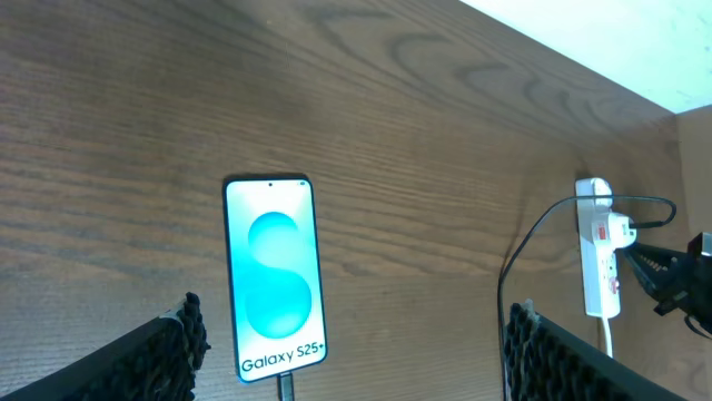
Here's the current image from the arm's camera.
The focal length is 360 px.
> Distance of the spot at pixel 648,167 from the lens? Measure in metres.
roughly 0.706 metres
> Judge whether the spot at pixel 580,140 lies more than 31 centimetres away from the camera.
yes
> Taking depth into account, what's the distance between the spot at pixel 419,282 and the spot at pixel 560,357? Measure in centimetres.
roughly 31.0 centimetres
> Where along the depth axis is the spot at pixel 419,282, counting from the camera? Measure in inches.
roughly 14.9 inches
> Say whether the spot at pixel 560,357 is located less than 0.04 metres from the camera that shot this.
no
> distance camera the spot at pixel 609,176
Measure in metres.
roughly 0.619 metres
